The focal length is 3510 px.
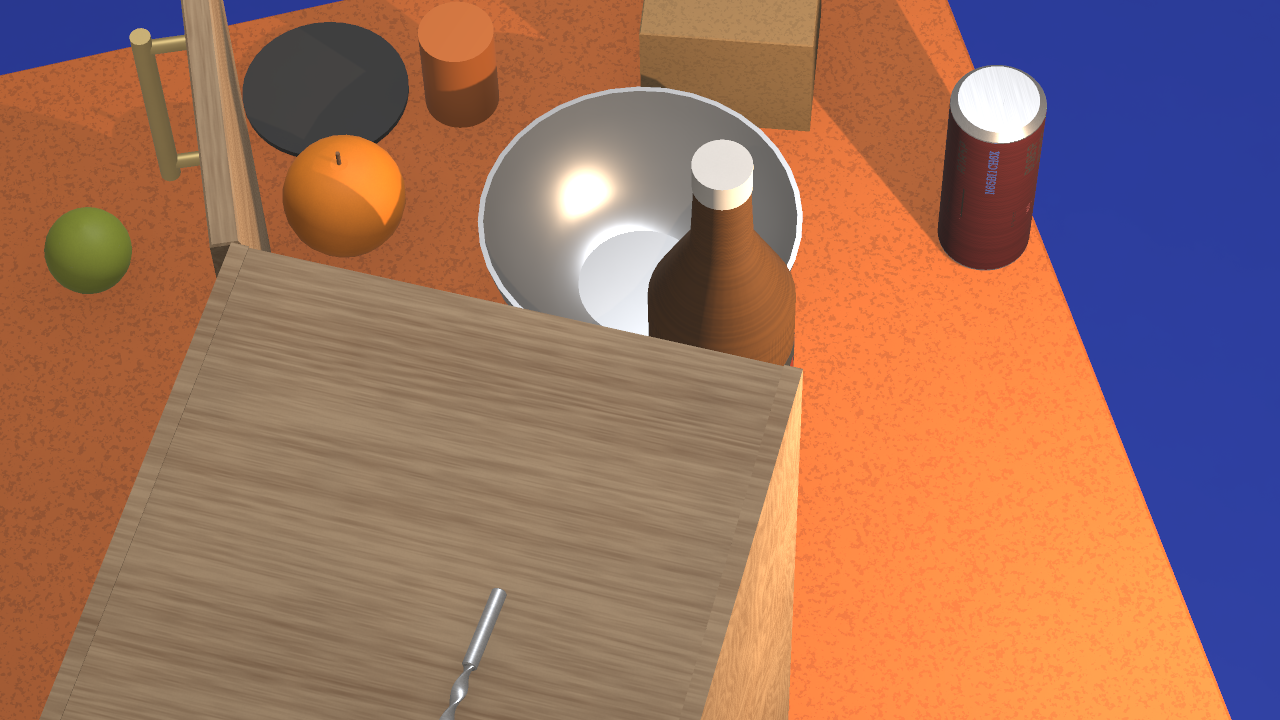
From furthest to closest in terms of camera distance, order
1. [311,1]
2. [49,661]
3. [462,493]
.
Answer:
[311,1]
[49,661]
[462,493]

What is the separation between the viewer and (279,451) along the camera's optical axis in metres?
1.522

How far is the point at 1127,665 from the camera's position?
1885 millimetres

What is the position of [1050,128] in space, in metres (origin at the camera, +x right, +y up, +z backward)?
(0.365, 0.206, -3.120)

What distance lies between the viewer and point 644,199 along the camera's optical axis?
2039mm

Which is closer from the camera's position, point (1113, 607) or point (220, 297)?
point (220, 297)

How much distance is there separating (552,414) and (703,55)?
1.762ft

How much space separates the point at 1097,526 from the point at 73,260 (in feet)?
1.950

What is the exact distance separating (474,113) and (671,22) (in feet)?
0.453

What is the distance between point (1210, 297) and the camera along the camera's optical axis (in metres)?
3.022

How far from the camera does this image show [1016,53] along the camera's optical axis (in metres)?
3.165

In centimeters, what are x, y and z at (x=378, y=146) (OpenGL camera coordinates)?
(-15.0, 12.3, -201.3)

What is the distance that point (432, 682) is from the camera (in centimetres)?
146.1

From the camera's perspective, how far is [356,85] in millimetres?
2095

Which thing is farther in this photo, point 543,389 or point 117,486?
point 117,486

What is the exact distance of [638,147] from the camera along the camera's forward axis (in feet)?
6.662

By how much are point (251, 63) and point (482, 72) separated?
154 mm

